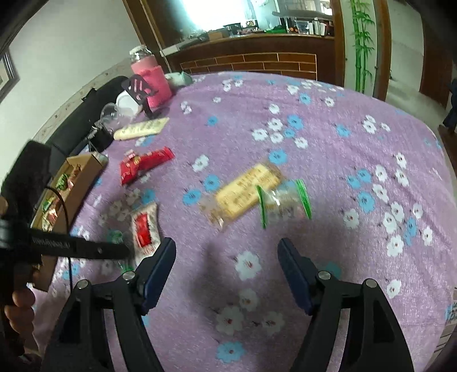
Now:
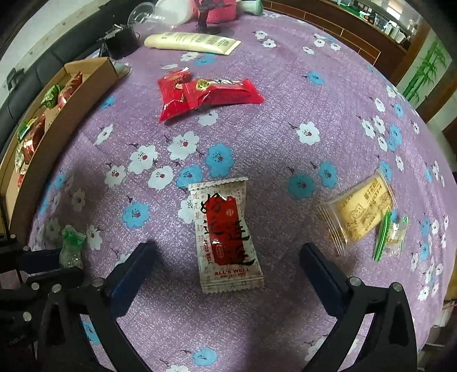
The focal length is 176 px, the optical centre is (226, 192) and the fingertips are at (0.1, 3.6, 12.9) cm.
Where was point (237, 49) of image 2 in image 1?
[166, 125]
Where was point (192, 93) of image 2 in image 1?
[133, 167]
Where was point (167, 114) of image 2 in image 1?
[124, 182]
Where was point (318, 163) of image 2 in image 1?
[204, 179]
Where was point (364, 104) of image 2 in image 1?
[260, 116]
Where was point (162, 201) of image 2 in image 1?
[123, 225]
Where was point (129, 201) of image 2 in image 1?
[109, 229]
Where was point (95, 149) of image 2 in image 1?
[93, 209]
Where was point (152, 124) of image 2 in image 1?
[119, 189]
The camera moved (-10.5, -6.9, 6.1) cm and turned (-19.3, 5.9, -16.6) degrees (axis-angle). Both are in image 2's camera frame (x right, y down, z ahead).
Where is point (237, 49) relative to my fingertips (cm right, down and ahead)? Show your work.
Same point in image 1: (166, 125)
Lens distortion: too large to triangulate
Estimated depth ≈ 17.7 cm
Right of the camera ≈ 1.5 cm
Down from the camera ≈ -19.2 cm
From the fingertips = (right, down, depth) - fingertips = (1.5, -19.2, 17.7) - (0.1, 3.6, 12.9) = (1.4, -22.8, 4.8) cm
Would the fingertips close on that exact spot? no
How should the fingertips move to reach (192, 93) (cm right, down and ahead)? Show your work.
Same point in image 1: (133, 167)
Lens distortion: too large to triangulate
Estimated depth ≈ 12.6 cm
Right of the camera ≈ -2.7 cm
Down from the camera ≈ -8.1 cm
From the fingertips = (right, down, depth) - fingertips = (-2.7, -8.1, 12.6) - (0.1, 3.6, 12.9) = (-2.8, -11.7, -0.3) cm
Would the fingertips close on that exact spot? no
